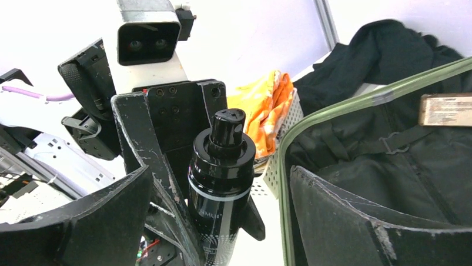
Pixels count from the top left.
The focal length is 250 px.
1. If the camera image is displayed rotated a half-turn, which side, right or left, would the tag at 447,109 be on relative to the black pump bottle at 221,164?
left
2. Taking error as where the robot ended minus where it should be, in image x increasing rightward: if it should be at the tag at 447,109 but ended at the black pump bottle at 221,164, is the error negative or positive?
negative
